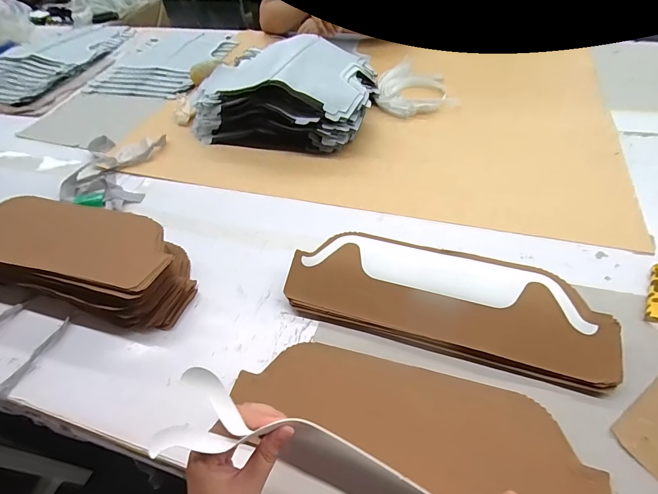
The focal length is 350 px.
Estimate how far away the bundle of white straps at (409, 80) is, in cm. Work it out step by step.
Edge pixels: (374, 100), (455, 100)
True size ≈ 20.4 cm
Size in pixels = 455 − 374 = 81 px
Distance from the camera = focal length × true size / size in pixels = 350 × 20.4 / 81 = 88.1 cm
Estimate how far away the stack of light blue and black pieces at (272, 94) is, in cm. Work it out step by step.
Edge pixels: (199, 86), (371, 103)
True size ≈ 40.9 cm
Size in pixels = √((371 − 199)² + (103 − 86)²) = 173 px
Distance from the camera = focal length × true size / size in pixels = 350 × 40.9 / 173 = 82.7 cm
